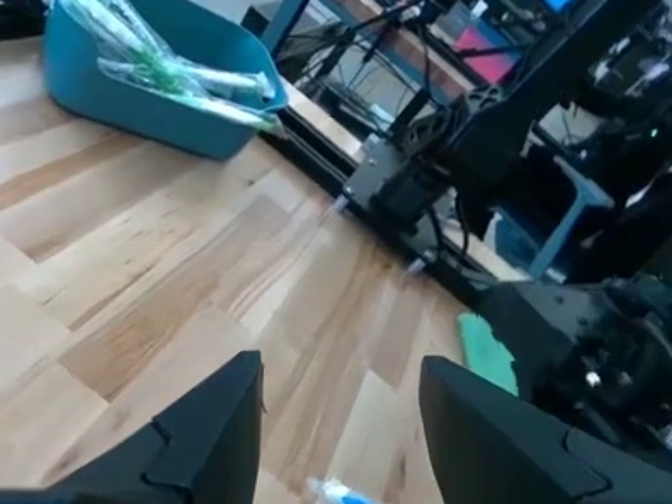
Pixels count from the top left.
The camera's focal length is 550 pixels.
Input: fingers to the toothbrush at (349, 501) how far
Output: 27.3 centimetres.
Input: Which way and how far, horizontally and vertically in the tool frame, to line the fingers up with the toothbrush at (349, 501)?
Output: Right 2.7 centimetres / down 19.3 centimetres.
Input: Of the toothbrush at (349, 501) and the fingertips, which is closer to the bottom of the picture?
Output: The toothbrush at (349, 501).
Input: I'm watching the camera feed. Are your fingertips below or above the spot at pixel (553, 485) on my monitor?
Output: Above.
